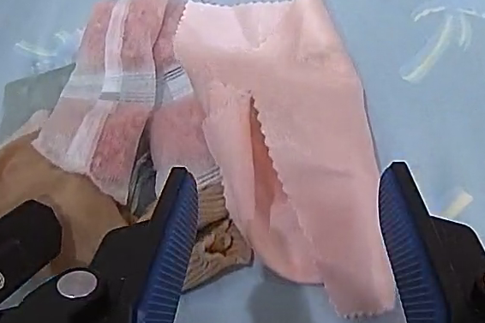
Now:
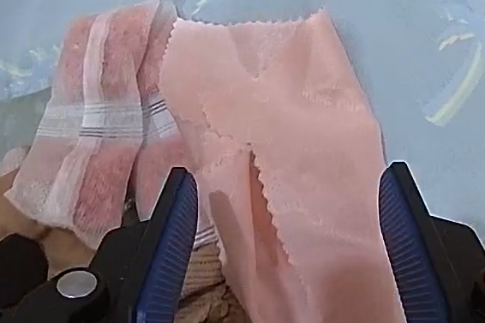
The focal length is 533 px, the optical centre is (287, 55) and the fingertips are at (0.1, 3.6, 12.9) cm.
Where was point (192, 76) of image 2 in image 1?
[201, 48]
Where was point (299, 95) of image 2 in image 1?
[293, 59]
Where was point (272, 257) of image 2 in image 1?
[270, 193]
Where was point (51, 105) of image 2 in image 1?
[75, 75]
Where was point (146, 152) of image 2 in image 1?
[159, 112]
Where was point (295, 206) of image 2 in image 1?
[289, 148]
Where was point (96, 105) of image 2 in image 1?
[115, 74]
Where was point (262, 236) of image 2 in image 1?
[261, 176]
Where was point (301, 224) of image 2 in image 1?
[293, 159]
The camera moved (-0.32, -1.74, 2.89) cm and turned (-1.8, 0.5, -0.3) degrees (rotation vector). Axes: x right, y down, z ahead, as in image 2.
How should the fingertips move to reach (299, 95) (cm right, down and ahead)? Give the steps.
Same point in image 1: (293, 59)
Lens distortion: small
With the camera's turn undone = (293, 59) rotated by (1.8, -0.5, 0.3) degrees = (288, 42)
Shift in y = 42 - 95 = -53 px
Pixels from centre = 42 - 55 = -13 px
Depth = (focal length * move down - pixels from centre * move ahead) / shift = (533 * (-1.74) - (-13) * 2.89) / (-53) = (-927.42 - (-37.57)) / (-53) = -889.85 / (-53) = 16.8 cm
Right of the camera = (x - centre x) * depth / focal length = (299 - 287) * 16.8 / 533 = 0.4 cm
Down from the camera = (y - centre y) * depth / focal length = (95 - 55) * 16.8 / 533 = 1.3 cm
Offset = (right, down, depth) - fingertips = (0.4, 1.3, 16.8) - (0.1, 3.6, 12.9) = (0.3, -2.3, 3.9) cm
Between the fingers? no
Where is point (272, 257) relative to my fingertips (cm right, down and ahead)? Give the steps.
Same point in image 1: (270, 193)
Lens distortion: too large to triangulate
Depth: about 13.6 cm
Right of the camera: about -0.4 cm
Down from the camera: about 5.4 cm
Offset = (right, down, depth) - fingertips = (-0.4, 5.4, 13.6) - (0.1, 3.6, 12.9) = (-0.5, 1.8, 0.7) cm
Between the fingers? no
